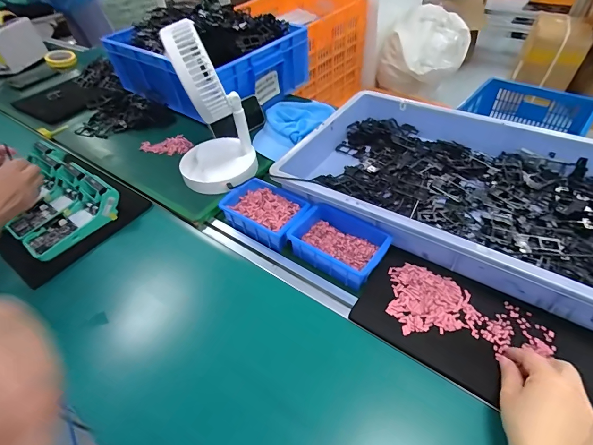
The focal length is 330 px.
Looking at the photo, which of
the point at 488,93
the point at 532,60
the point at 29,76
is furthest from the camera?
the point at 532,60

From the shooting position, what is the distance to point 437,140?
714 mm

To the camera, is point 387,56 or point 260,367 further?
point 387,56

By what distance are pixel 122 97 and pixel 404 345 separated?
36.17 inches

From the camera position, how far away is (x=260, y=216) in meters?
0.59

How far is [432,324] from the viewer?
0.45 m

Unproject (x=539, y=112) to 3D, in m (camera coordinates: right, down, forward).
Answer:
(1.120, -0.505, 1.529)

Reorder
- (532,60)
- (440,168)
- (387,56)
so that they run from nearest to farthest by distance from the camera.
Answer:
1. (440,168)
2. (387,56)
3. (532,60)

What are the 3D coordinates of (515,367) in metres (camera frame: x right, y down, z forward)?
(0.254, 0.168, 0.385)

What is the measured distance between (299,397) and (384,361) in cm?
20.3

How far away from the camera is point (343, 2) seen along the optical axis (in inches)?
51.74

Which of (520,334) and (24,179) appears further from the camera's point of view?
(24,179)

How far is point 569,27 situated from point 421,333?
205.8 centimetres

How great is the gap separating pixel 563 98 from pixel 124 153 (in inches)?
68.97

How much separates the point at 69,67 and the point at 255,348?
1.15m

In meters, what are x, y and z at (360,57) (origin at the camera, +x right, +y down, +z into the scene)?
(0.279, -0.721, 1.452)

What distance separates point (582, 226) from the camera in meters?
0.52

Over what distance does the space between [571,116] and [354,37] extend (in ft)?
3.25

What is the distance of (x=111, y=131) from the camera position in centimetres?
85.8

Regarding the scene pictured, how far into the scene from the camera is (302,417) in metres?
0.71

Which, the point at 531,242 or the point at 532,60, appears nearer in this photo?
the point at 531,242

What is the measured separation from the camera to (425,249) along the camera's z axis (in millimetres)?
512

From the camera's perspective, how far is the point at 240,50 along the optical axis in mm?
796
